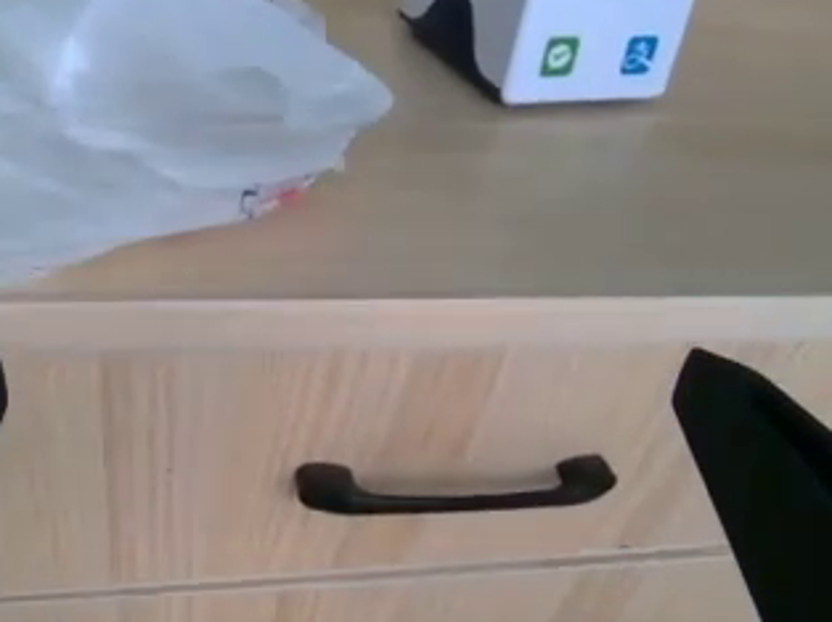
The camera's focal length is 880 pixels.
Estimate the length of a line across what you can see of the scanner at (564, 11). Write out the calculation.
Real size ≈ 12.6 cm
Edge pixels: (401, 11), (690, 11)
Apparent size = 690 − 401 = 289 px
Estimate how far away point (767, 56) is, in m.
0.487
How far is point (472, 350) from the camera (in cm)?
28.5
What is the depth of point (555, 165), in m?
0.347
